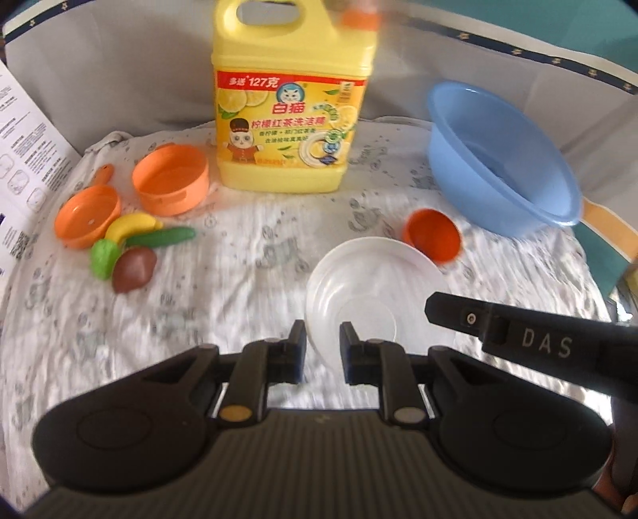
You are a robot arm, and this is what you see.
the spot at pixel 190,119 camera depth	40 centimetres
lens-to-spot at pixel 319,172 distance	32 centimetres
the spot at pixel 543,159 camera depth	38 centimetres
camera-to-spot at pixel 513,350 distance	9 centimetres
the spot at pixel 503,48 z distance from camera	30 centimetres
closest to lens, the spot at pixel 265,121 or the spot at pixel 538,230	the spot at pixel 265,121
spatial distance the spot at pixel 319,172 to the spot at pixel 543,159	39 centimetres
